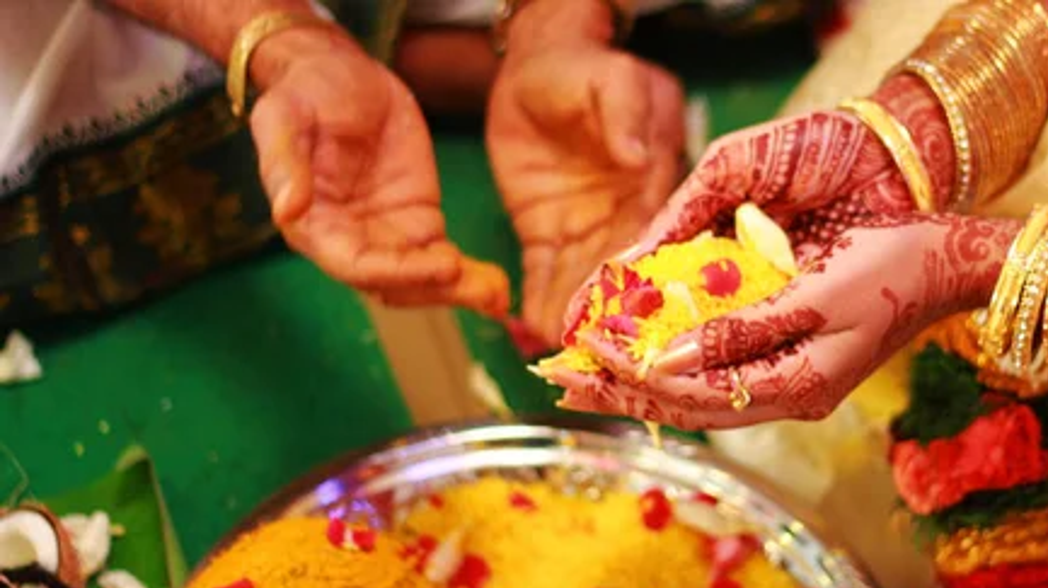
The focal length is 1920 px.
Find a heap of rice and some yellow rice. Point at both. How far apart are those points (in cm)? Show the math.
Heap of rice: pixel (681, 289), depth ≈ 70.0 cm
Yellow rice: pixel (674, 306), depth ≈ 69.8 cm
Gap across the image ≈ 0.7 cm
Depth gap = 70.0 - 69.8 = 0.2 cm
Straight-line distance = √(gap across the image² + depth gap²) = √(0.7² + 0.2²) = 0.7 cm
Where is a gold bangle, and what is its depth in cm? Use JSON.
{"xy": [1034, 296], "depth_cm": 69.5}
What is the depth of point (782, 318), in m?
0.680
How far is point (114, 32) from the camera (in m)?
0.885
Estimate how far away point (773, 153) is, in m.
0.750
